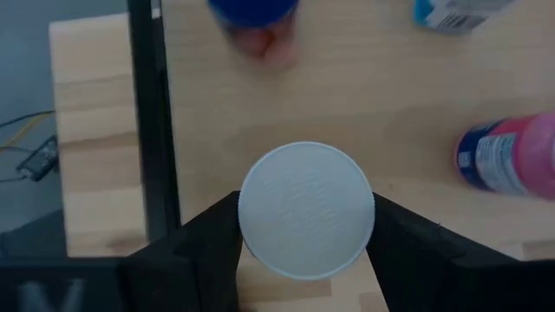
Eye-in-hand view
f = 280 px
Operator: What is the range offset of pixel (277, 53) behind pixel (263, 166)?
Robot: 36 mm.
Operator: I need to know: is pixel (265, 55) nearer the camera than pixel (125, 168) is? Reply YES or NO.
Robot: YES.
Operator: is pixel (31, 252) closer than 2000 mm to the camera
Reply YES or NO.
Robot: YES.
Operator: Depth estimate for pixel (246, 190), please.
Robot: 89 mm.
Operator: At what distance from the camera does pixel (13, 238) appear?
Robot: 1028 mm.
